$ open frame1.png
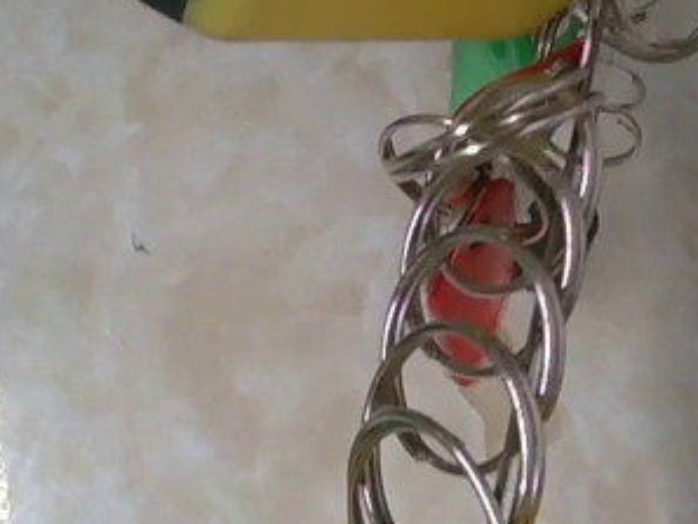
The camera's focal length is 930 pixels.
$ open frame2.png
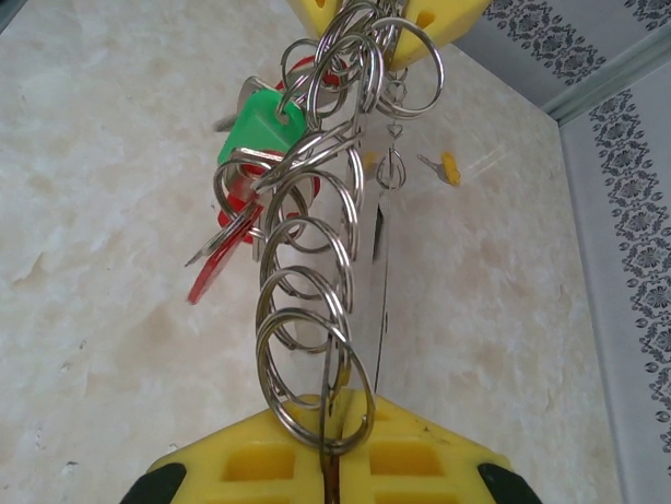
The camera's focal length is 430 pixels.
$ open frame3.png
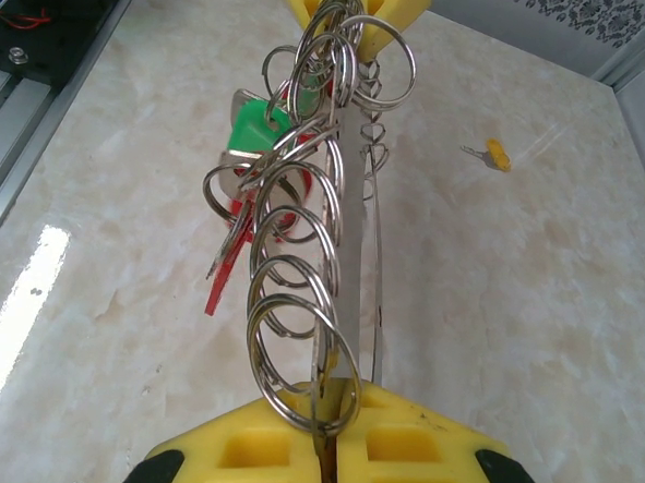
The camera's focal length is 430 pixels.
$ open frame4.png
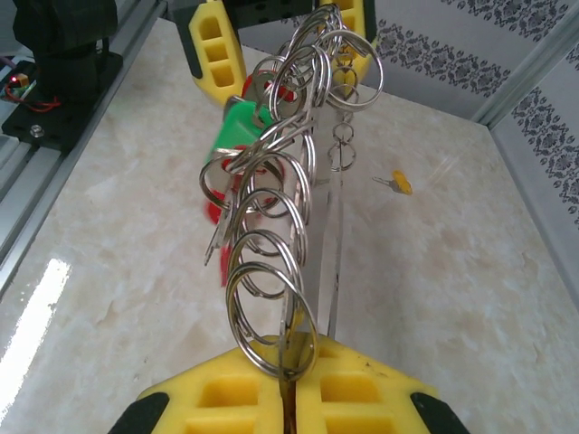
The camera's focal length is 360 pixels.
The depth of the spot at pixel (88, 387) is 27.9 centimeters.
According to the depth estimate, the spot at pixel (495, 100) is 79.2 centimeters from the camera.
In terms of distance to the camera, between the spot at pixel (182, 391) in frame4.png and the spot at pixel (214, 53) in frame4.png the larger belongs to the spot at pixel (214, 53) in frame4.png.
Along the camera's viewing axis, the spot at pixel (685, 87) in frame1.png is 31.1 centimeters out.
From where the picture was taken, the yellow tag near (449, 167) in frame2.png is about 53.2 centimeters away.
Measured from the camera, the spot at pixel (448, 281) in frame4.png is 47.2 centimeters away.
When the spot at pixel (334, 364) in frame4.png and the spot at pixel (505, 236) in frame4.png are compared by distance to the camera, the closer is the spot at pixel (334, 364) in frame4.png.
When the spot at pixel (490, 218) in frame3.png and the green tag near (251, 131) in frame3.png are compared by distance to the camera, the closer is the green tag near (251, 131) in frame3.png.
